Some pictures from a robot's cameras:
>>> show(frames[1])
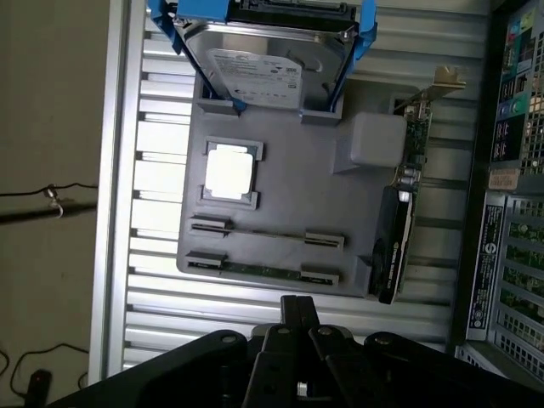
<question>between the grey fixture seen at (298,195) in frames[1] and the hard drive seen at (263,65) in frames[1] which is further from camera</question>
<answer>grey fixture</answer>
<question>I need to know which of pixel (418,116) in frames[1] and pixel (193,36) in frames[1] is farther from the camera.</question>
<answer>pixel (418,116) in frames[1]</answer>
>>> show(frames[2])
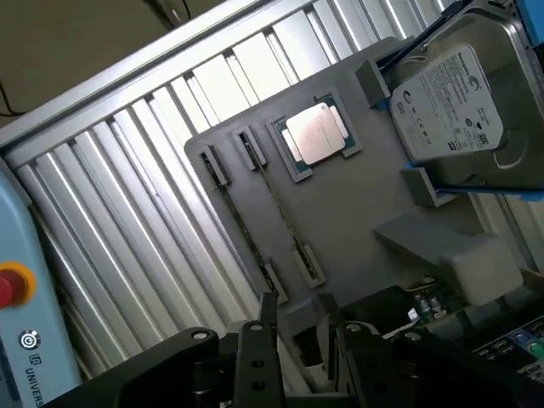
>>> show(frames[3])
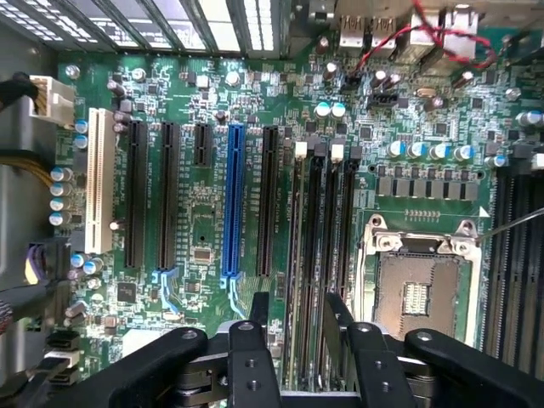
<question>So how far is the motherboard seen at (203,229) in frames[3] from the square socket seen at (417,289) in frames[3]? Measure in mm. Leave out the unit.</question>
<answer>139</answer>
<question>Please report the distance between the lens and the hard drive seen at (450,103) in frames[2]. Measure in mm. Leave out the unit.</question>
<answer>201</answer>
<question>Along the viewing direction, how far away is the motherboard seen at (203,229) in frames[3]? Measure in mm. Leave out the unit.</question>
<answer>210</answer>
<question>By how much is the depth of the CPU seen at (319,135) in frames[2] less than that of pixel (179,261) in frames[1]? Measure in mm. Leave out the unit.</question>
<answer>62</answer>
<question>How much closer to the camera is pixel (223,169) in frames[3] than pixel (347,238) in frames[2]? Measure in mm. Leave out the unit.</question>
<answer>91</answer>
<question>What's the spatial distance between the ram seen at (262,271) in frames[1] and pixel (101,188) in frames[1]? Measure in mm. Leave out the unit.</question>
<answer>186</answer>
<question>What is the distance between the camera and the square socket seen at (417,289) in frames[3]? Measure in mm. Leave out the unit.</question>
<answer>207</answer>
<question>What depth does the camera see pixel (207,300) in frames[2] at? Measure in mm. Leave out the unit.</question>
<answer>314</answer>
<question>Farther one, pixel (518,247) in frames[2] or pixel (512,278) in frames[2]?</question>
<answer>pixel (518,247) in frames[2]</answer>
